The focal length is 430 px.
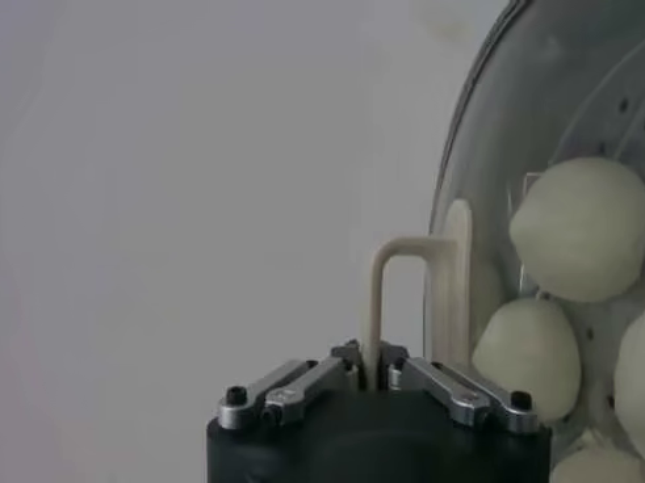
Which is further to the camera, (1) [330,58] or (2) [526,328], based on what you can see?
(1) [330,58]

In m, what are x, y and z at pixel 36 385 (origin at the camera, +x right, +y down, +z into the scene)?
(-0.321, 0.162, 0.503)

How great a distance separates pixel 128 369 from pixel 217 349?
0.335 ft

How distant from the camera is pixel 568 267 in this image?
7.66 inches

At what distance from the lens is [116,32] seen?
522 mm

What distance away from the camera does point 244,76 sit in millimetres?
516

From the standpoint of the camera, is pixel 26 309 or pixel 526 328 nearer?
pixel 526 328

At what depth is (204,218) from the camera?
0.511 metres

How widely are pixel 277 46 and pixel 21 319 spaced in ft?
1.414

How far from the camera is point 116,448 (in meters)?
0.496

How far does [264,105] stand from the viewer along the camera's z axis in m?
0.514

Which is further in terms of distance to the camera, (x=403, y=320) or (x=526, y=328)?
(x=403, y=320)

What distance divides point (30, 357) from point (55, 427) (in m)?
0.083

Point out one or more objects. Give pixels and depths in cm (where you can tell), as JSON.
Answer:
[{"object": "steamed baozi", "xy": [582, 227], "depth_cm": 18.7}, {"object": "glass cover", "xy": [480, 171]}]

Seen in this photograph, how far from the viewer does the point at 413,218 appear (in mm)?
503

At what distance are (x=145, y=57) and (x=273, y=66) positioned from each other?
0.151 metres

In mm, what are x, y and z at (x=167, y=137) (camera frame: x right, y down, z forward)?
(-179, -121, 513)

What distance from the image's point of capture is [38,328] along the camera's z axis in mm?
507
